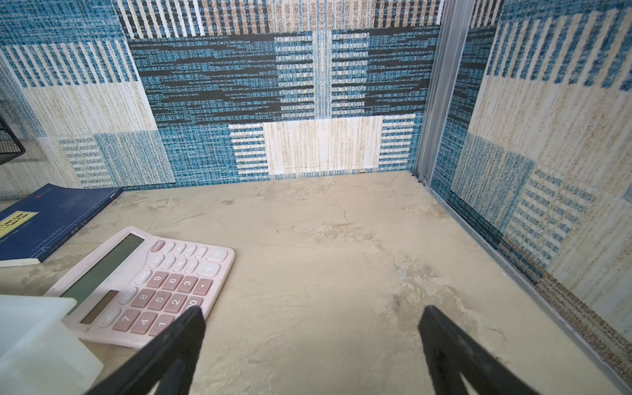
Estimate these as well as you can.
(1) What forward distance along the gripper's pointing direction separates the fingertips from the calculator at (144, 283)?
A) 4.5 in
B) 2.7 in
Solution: A)
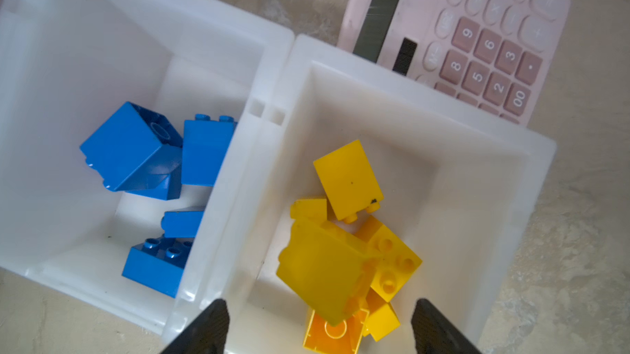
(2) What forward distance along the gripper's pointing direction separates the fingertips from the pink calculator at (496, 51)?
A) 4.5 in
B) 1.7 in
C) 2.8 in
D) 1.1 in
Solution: A)
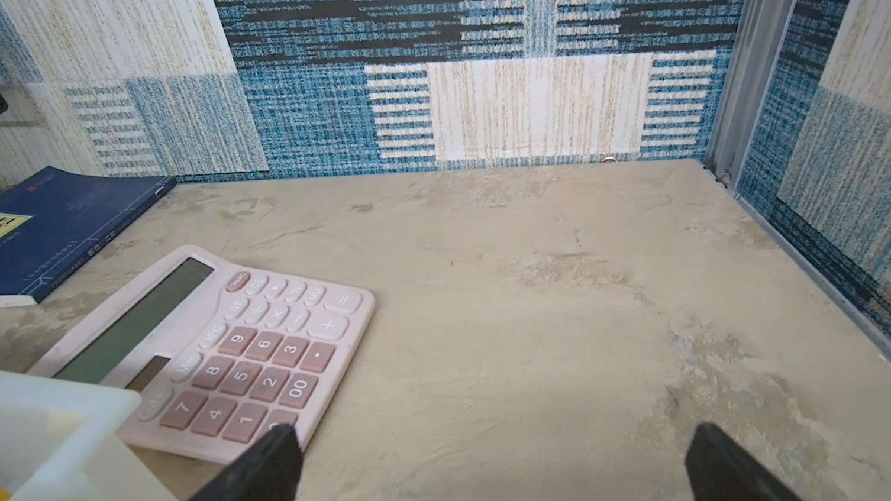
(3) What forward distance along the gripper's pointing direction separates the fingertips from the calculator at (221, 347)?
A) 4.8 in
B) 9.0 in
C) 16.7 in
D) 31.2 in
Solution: A)
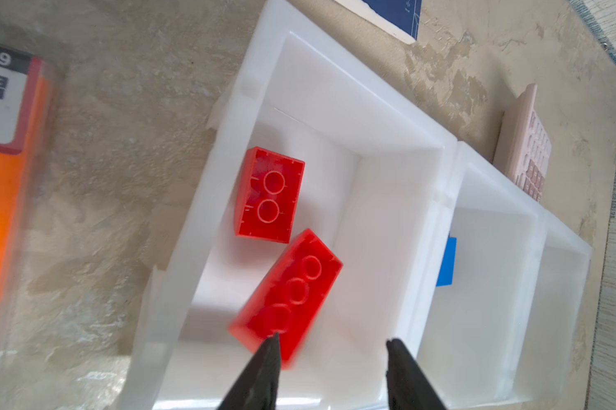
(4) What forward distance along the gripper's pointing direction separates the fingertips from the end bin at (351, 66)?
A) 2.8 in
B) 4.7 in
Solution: A)
